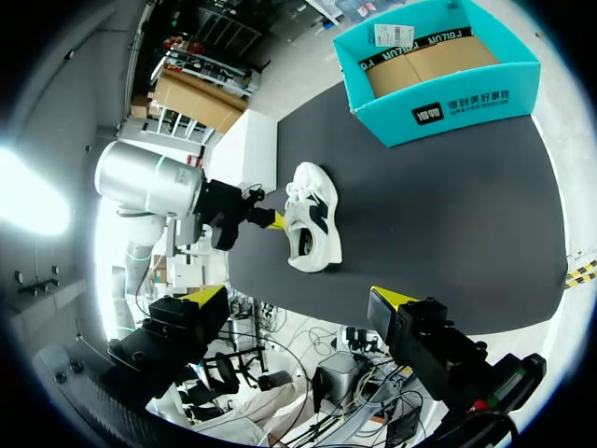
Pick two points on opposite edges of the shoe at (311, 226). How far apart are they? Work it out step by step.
Actual span ≈ 27.7 cm
Edge pixels: (307, 162), (315, 272)
Span in pixels = √((315 − 307)² + (272 − 162)²) = 110 px
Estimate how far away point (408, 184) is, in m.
0.361
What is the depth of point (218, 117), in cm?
308.7
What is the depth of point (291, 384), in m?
1.255
